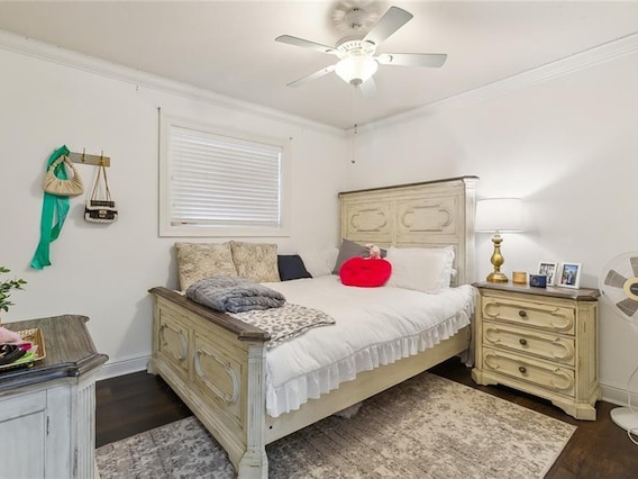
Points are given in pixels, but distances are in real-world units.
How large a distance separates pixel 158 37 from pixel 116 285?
6.25 feet

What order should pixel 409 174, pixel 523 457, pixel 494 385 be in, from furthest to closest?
pixel 409 174 → pixel 494 385 → pixel 523 457

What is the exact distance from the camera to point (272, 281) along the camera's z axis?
3.23 metres

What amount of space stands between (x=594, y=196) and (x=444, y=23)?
170cm

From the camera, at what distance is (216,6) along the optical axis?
6.45ft

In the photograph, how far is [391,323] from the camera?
2127 millimetres

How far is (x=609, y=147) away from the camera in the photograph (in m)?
2.50

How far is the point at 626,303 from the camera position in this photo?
2.13 meters

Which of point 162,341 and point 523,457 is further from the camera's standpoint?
point 162,341

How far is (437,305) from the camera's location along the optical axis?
8.32ft

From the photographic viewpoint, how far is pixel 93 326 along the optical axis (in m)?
2.56

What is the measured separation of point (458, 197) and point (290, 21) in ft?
6.84

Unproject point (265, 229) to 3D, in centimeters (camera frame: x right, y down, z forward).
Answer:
(-59, -11, 361)

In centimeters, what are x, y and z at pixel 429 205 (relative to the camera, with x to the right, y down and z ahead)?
(112, -35, 339)

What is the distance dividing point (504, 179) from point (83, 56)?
142 inches

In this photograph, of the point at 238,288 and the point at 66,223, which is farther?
the point at 66,223

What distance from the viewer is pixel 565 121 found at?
2697mm

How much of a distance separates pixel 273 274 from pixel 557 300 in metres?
2.30

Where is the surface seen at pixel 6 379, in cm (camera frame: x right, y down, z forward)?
(-82, 37, 84)

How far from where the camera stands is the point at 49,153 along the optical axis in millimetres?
2375

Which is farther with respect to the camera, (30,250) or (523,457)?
(30,250)

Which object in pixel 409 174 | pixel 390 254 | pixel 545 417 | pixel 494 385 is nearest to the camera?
pixel 545 417

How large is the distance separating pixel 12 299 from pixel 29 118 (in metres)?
1.29
